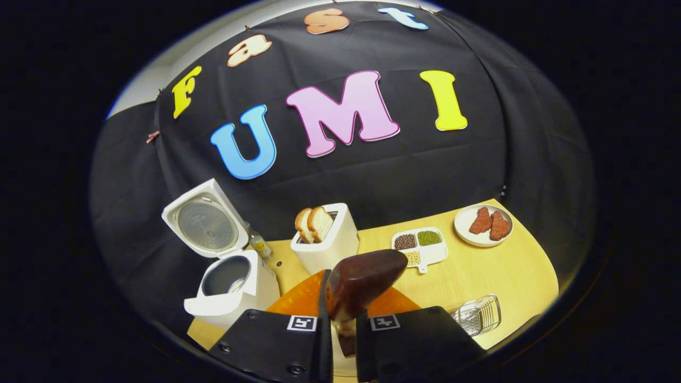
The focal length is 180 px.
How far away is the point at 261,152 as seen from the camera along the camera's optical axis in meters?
0.619

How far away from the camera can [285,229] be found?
2.528 ft

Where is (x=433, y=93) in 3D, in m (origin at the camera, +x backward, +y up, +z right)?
(-0.479, 0.452, 0.358)

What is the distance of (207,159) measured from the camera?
0.590 m

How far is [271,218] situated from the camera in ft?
2.457

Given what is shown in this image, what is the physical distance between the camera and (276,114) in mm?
556

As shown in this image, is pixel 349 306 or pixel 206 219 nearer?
pixel 349 306

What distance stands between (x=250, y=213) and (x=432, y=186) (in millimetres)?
831

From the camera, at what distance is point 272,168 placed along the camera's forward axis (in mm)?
653

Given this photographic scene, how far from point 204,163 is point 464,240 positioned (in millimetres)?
1065

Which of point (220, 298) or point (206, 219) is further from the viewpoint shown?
point (206, 219)

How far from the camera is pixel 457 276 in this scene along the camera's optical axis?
0.983 ft

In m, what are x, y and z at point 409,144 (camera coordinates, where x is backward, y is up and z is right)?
(-0.582, 0.217, 0.255)

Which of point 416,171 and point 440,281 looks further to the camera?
point 416,171

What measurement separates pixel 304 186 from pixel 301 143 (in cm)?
19.9

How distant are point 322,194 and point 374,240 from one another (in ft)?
0.967

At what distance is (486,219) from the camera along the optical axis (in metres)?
0.390

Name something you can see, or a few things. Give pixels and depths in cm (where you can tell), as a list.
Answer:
- spoon [362, 276]: 6.0 cm
- white toaster [327, 239]: 38.5 cm
- small bottle [259, 246]: 58.5 cm
- cooker [231, 284]: 37.3 cm
- holder [479, 314]
